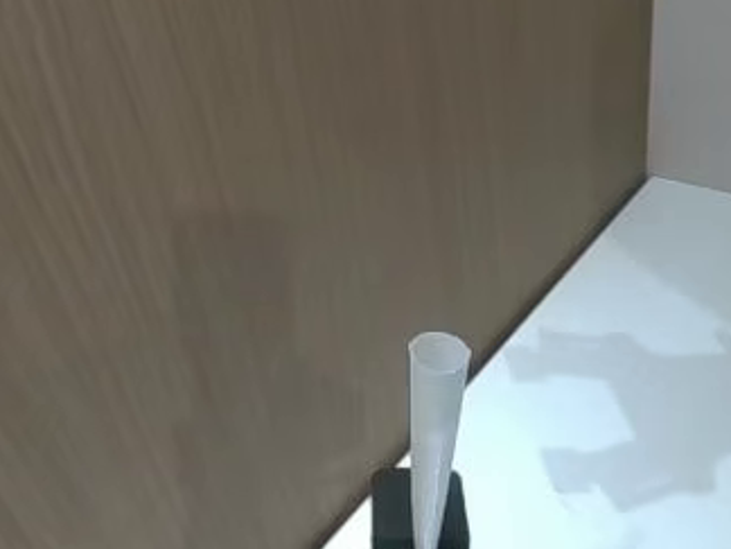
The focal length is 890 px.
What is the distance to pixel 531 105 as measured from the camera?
56.1 cm

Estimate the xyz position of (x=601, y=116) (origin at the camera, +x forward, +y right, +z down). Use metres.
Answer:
(0.655, 0.174, -0.116)

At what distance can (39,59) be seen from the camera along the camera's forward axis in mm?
287

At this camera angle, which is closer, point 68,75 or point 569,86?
point 68,75

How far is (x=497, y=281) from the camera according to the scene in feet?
1.941

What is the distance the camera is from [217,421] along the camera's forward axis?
0.406 meters

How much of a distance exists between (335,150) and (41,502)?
0.198 metres

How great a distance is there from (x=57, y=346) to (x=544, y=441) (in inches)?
12.66

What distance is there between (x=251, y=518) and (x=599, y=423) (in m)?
0.230

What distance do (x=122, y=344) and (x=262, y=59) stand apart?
0.127m

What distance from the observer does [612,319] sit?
2.058 feet

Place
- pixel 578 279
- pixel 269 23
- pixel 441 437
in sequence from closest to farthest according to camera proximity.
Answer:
pixel 441 437 < pixel 269 23 < pixel 578 279

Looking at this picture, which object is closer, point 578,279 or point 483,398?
point 483,398

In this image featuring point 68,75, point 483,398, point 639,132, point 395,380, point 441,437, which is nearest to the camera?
point 441,437

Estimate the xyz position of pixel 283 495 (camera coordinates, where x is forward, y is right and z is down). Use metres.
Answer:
(0.463, -0.043, 0.116)

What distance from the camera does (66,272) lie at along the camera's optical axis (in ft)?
1.044

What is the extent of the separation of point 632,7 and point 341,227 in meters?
0.338

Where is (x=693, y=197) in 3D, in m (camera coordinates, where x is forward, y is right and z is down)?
(0.734, 0.273, -0.063)

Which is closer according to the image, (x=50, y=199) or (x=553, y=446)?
(x=50, y=199)

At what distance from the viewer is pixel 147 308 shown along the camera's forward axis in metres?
0.353

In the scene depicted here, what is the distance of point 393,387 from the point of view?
520 millimetres

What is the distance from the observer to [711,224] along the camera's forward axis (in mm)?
701

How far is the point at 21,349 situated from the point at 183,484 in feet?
0.387
